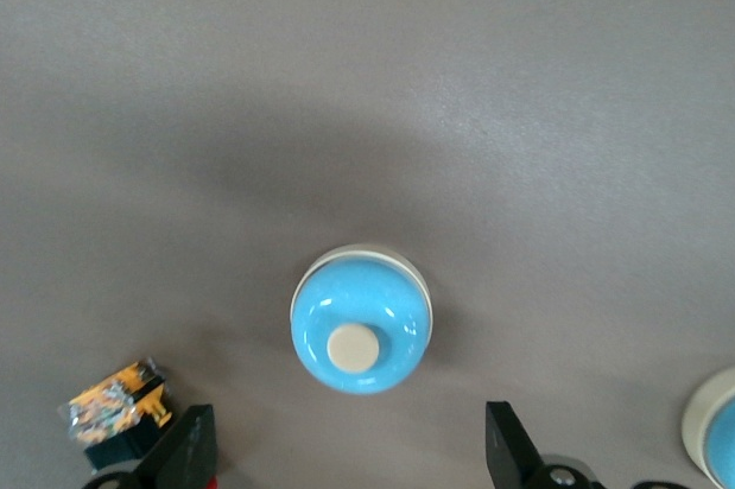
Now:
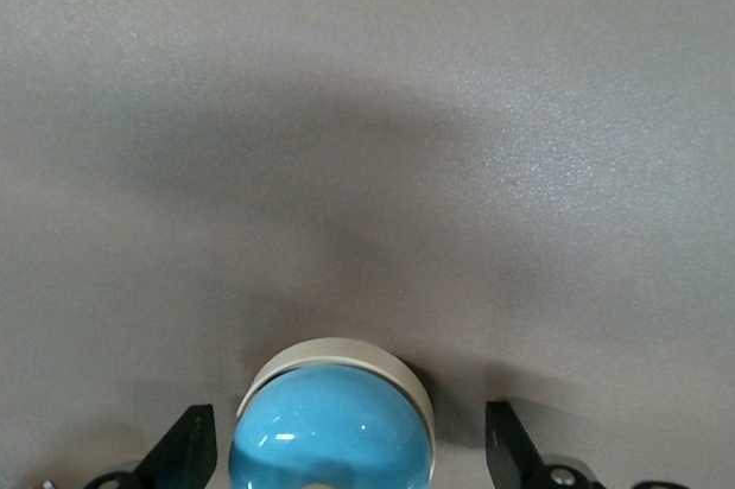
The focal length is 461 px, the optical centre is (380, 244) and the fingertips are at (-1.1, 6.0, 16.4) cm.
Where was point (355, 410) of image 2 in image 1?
[378, 283]
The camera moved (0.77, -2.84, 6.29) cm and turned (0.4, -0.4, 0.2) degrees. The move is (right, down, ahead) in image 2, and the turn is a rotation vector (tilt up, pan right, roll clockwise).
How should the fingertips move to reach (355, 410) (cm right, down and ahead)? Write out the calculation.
Match in image 1: (378, 283)
Lens distortion: small
Without the rotation = (378, 283) rotated by (-0.4, 0.4, -0.2) degrees = (381, 286)
Shift in y = 286 - 410 = -124 px
Pixels from centre = 286 - 244 = 42 px
Depth = (focal length * move down - pixels from centre * move ahead) / shift = (461 * (-2.84) - 42 * 6.29) / (-124) = (-1309.24 - 264.18) / (-124) = -1573.42 / (-124) = 12.7 cm
Right of the camera = (x - centre x) * depth / focal length = (355 - 380) * 12.7 / 461 = -0.7 cm
Down from the camera = (y - centre y) * depth / focal length = (410 - 244) * 12.7 / 461 = 4.6 cm
From the fingertips = (right, down, depth) - fingertips = (-0.7, 4.6, 12.7) - (-1.1, 6.0, 16.4) = (0.4, -1.4, -3.7) cm
Between the fingers? maybe
